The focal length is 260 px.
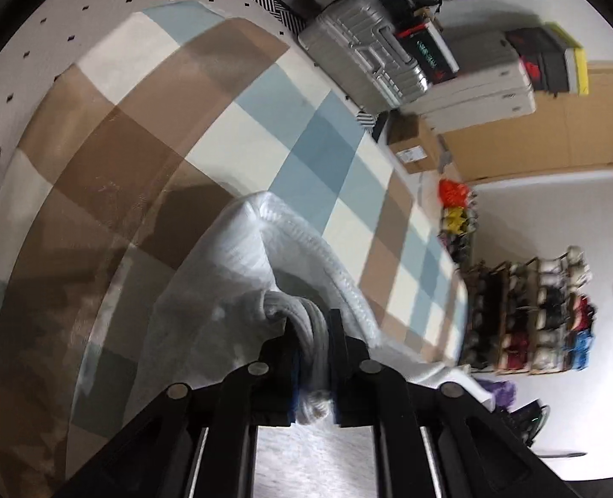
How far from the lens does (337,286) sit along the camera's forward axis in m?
0.152

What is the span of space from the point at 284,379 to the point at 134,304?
9.9 centimetres

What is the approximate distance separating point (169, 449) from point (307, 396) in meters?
0.057

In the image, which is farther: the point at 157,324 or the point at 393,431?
the point at 157,324

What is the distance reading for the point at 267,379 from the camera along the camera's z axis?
75 millimetres

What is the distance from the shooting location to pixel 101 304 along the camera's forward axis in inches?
4.28

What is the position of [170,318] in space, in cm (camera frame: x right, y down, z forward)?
(-6.6, 3.4, 11.4)

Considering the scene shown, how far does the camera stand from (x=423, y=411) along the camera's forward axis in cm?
6.2

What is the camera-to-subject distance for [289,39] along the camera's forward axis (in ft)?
2.114

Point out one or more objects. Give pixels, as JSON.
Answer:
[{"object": "checked blanket", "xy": [151, 140]}]

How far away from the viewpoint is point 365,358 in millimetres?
88

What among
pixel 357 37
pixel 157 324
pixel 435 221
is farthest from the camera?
pixel 435 221

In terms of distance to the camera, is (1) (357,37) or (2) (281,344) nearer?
(2) (281,344)

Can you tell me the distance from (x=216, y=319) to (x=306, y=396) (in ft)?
0.177

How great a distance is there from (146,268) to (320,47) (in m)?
0.821

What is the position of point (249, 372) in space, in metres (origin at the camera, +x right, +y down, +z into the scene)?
(-0.018, 0.039, 0.076)

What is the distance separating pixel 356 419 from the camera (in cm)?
6.6

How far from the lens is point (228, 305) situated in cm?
11.6
